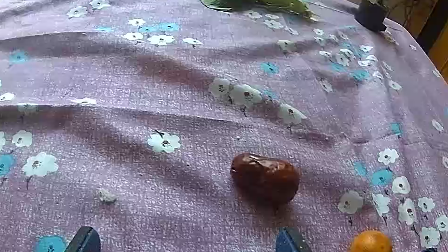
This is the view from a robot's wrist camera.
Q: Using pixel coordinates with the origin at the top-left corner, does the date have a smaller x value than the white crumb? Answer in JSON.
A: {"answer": "no"}
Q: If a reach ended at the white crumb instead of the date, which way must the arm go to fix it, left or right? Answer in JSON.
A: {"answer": "right"}
